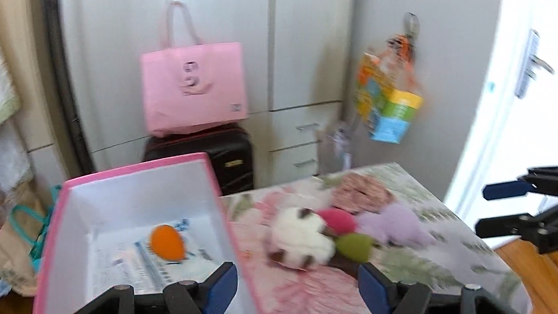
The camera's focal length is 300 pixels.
Which way, right or left in the camera's view, would the white panda plush at (299, 243) move if kicked on the side turned toward the purple plush at (396, 225)?
Left
To widen the gap between the purple plush at (396, 225) and the white panda plush at (299, 243) by nudging only the white panda plush at (299, 243), which side of the white panda plush at (299, 243) do you touch, left or right, in the camera's view?
Right
